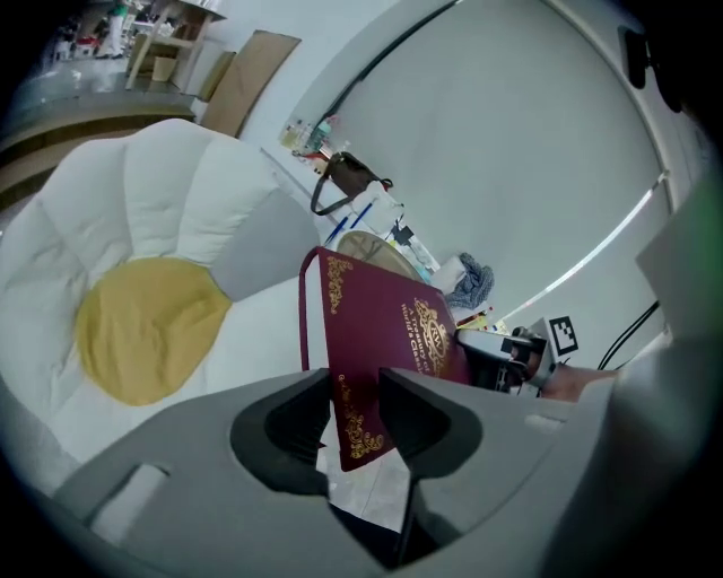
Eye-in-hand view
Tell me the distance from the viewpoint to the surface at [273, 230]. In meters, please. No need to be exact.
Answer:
0.42 m
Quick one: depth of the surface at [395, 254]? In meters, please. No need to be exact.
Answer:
0.79 m
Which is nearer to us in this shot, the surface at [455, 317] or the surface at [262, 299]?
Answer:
the surface at [262, 299]
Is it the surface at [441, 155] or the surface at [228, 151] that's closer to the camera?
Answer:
the surface at [228, 151]
